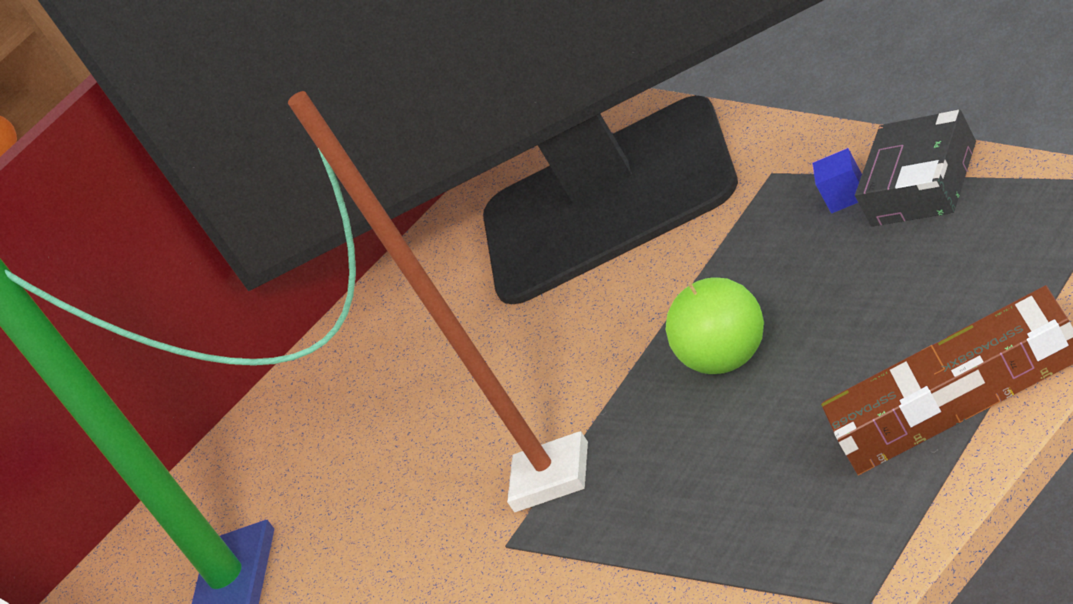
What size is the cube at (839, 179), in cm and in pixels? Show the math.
Physical size ≈ 4.2 cm
Edge pixels: (829, 155), (850, 206)
Size in pixels = √((850 − 829)² + (206 − 155)²) = 55 px
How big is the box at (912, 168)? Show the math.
Physical size ≈ 8.4 cm
Edge pixels: (860, 179), (970, 158)
Size in pixels = √((970 − 860)² + (179 − 158)²) = 112 px
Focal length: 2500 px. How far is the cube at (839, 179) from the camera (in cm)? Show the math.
Distance = focal length × physical size ÷ size in pixels = 2500 × 4.2 ÷ 55 = 190.9 cm
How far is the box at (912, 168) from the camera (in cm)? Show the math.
Distance = focal length × physical size ÷ size in pixels = 2500 × 8.4 ÷ 112 = 187.5 cm
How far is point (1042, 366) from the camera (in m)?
1.654
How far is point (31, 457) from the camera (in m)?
2.021
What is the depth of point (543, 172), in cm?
215.7
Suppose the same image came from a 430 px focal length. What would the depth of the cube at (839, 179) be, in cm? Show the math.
Distance = focal length × physical size ÷ size in pixels = 430 × 4.2 ÷ 55 = 32.8 cm
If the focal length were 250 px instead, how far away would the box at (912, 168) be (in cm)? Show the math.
Distance = focal length × physical size ÷ size in pixels = 250 × 8.4 ÷ 112 = 18.8 cm
